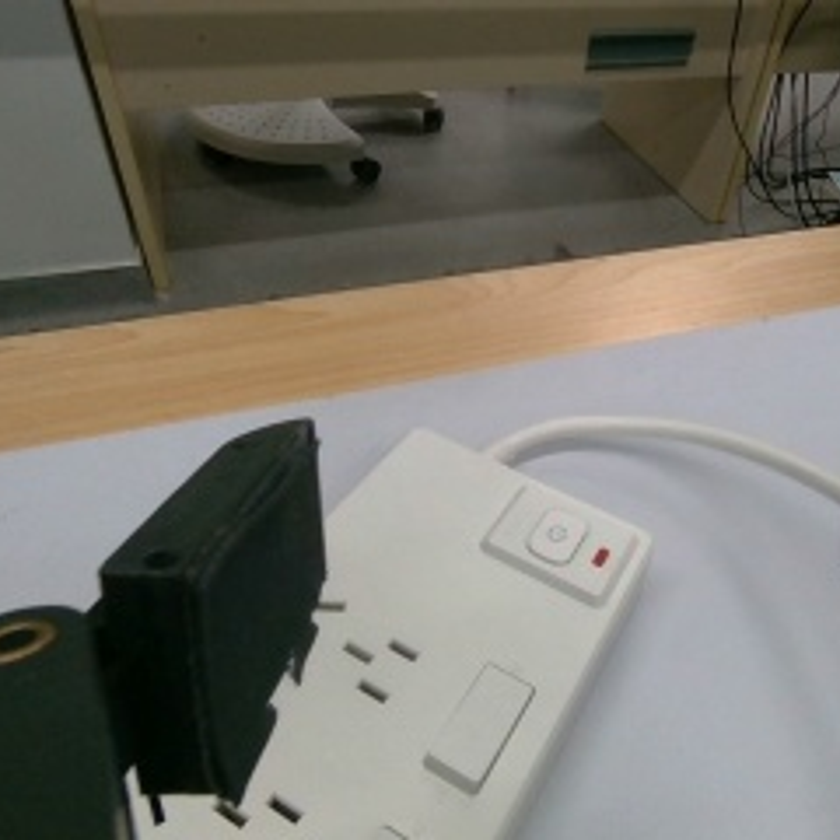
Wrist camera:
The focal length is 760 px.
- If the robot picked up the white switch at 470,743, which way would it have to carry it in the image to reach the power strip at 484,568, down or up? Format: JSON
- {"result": "up"}
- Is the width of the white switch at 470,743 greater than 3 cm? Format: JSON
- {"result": false}
